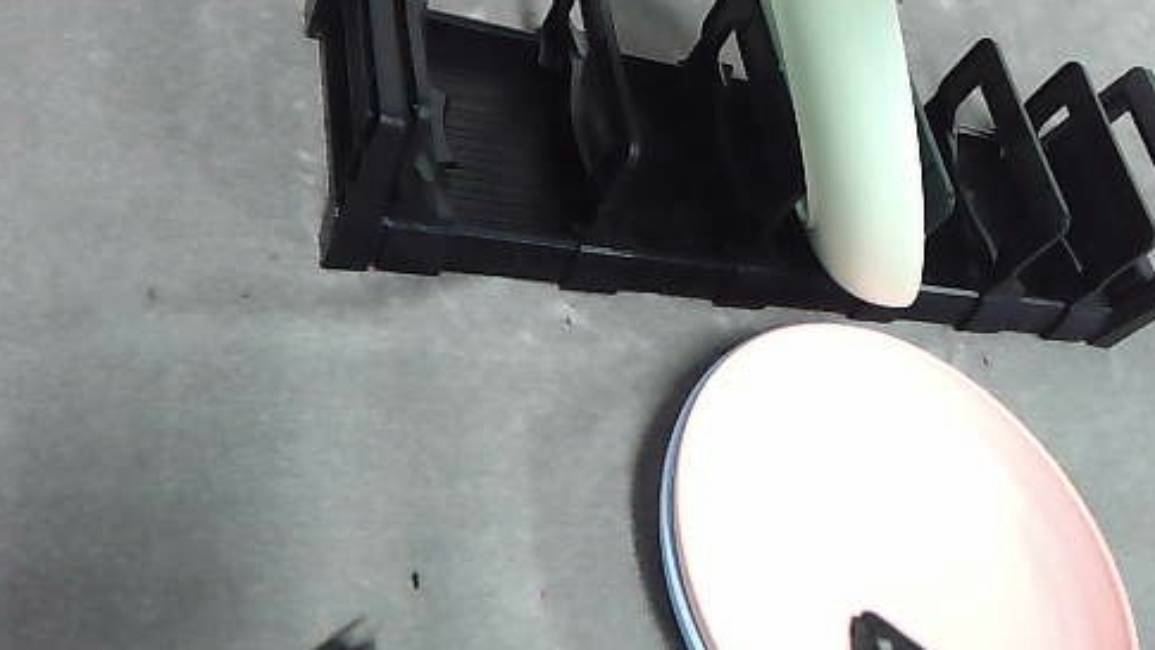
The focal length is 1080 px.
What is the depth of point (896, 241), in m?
0.360
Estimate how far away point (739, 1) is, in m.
0.431
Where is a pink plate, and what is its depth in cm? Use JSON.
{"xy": [908, 536], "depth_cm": 43.6}
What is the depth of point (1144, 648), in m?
0.466
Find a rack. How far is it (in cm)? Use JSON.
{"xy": [482, 153], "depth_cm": 42.0}
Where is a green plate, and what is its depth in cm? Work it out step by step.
Pixel: (837, 84)
Endpoints: (785, 72), (902, 42)
Span in pixels = sqrt((902 - 785)^2 + (72 - 42)^2) = 121 px
Physical span ≈ 4.0 cm
Depth = focal length * physical span / span in pixels = 1080 * 4.0 / 121 = 35.7 cm
